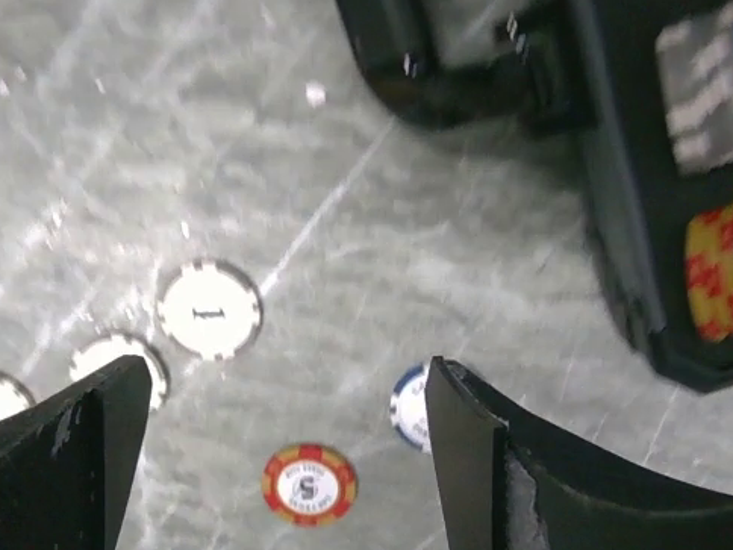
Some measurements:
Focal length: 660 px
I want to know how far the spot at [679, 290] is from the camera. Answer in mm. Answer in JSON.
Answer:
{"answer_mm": 192}
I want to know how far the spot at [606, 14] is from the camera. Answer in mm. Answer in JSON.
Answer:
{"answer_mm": 170}
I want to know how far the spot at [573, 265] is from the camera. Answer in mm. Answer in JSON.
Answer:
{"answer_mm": 248}
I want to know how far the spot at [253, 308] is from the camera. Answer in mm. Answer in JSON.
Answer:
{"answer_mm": 249}
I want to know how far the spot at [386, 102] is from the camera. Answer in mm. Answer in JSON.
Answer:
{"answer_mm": 215}
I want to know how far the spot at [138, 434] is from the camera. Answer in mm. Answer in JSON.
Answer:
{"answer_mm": 140}
